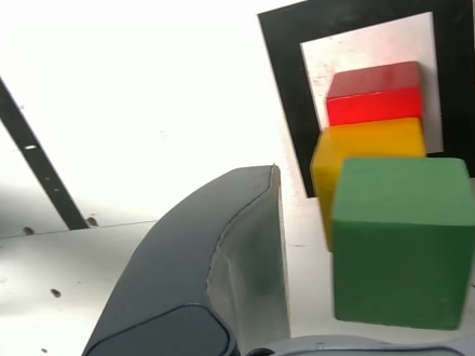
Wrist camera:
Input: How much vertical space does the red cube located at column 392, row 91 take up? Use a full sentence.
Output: The red cube located at column 392, row 91 rises 41 mm from the table.
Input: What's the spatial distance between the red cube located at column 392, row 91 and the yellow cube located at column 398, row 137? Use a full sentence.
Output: distance from the red cube located at column 392, row 91 to the yellow cube located at column 398, row 137 is roughly 23 mm
